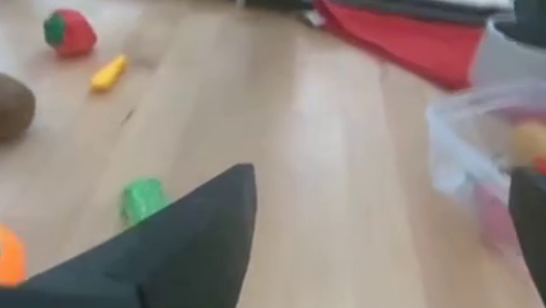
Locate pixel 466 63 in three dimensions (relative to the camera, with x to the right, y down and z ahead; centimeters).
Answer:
(24.5, -11.4, 57.6)

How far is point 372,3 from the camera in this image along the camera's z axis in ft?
2.199

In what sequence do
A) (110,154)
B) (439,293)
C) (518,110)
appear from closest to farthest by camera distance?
(439,293) → (110,154) → (518,110)

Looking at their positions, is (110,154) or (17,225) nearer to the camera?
(17,225)

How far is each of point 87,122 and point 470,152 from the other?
31.6cm

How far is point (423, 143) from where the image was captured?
0.453 meters

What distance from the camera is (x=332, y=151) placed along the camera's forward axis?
1.424 ft

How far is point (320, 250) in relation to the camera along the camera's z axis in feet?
1.139

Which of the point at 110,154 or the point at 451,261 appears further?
the point at 110,154

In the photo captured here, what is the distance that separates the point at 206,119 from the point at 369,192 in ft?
0.537

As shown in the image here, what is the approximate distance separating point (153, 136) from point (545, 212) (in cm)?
37.3

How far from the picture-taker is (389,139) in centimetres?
45.5

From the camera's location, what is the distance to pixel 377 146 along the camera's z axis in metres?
0.444

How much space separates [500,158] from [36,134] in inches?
15.97

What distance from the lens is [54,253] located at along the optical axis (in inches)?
12.96

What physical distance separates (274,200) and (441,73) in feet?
0.953

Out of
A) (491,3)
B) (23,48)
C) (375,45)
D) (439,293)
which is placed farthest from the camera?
(491,3)

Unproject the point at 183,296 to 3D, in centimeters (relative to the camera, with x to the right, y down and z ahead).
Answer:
(-1.3, 2.1, 7.4)

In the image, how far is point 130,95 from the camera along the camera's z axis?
46.8 cm

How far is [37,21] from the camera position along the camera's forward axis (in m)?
0.560

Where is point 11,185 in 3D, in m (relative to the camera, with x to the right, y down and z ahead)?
(-0.184, 0.021, 0.370)

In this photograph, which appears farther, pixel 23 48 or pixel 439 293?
pixel 23 48

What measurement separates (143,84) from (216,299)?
0.425 metres
